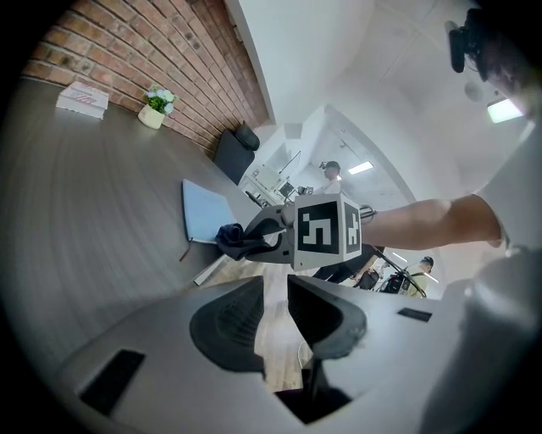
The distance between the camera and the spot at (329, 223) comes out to 12 cm.
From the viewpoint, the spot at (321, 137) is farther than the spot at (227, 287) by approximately 327 cm.
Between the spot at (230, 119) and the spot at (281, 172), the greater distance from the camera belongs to the spot at (281, 172).
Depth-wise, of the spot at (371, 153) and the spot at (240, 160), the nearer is the spot at (240, 160).
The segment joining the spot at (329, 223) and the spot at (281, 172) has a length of 245 cm.
